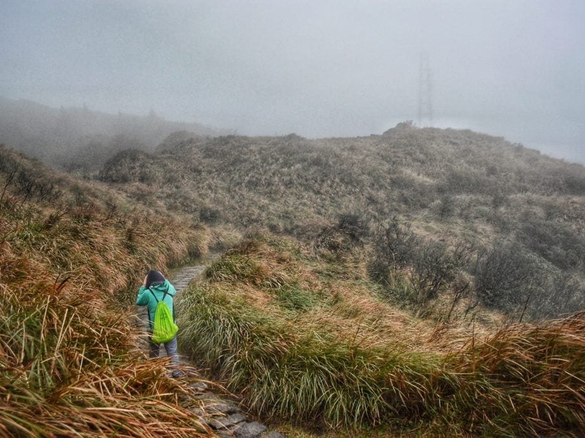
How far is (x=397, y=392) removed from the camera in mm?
3685

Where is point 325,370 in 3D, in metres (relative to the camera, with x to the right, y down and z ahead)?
(0.41, 1.93, 4.00)

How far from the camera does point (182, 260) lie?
37.0ft

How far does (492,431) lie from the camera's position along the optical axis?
308 centimetres

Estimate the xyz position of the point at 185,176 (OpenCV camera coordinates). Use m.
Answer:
(-9.93, -3.98, 29.34)

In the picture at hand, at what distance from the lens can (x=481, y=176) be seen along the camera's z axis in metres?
31.6

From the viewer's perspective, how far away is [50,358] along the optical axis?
2.23 m

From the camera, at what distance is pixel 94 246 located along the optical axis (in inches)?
285

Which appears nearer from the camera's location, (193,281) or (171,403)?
(171,403)

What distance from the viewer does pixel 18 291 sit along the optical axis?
11.2 ft

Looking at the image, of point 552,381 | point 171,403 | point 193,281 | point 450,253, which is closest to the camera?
point 171,403

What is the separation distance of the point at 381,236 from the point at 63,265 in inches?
407

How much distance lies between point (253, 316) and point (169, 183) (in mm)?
24728

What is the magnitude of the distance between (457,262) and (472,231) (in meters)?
12.0

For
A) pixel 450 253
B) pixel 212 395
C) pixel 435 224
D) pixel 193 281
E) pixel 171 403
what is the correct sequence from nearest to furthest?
1. pixel 171 403
2. pixel 212 395
3. pixel 193 281
4. pixel 450 253
5. pixel 435 224

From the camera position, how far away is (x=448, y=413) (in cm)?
336

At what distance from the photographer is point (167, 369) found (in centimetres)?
314

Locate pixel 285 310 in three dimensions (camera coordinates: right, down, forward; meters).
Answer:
(-0.13, 1.70, 5.86)

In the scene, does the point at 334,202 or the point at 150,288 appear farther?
the point at 334,202

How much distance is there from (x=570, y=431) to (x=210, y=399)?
3.32 m

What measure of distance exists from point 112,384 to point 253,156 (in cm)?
3341

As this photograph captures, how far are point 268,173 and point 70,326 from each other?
28760mm

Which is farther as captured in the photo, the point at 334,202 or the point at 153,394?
the point at 334,202
